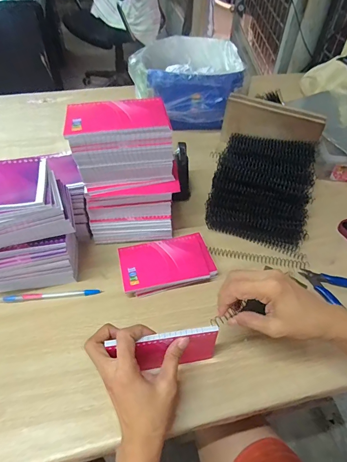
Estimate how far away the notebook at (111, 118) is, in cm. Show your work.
Opposite edges: (64, 122), (166, 112)
Physical size ≈ 13.3 cm
Size in the image = sqrt((166 - 64)^2 + (122 - 112)^2) = 102 px
Focal length ≈ 310 px
Distance from the camera = focal length * physical size / size in the image = 310 * 13.3 / 102 = 40.4 cm
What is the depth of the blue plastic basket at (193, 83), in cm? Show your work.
Opposite edges: (128, 71), (244, 71)
Physical size ≈ 28.2 cm
Size in the image = 244 - 128 = 116 px
Distance from the camera = focal length * physical size / size in the image = 310 * 28.2 / 116 = 75.4 cm
